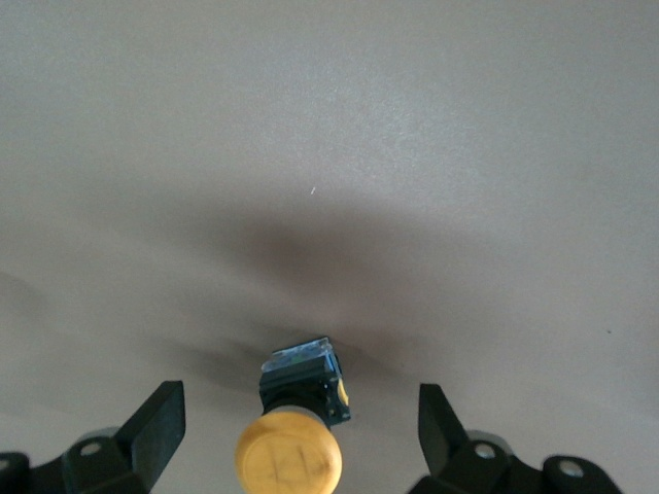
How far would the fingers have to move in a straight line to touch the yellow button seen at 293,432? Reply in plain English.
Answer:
Measured at the fingertips, my distance to the yellow button seen at 293,432 is 1.1 inches.
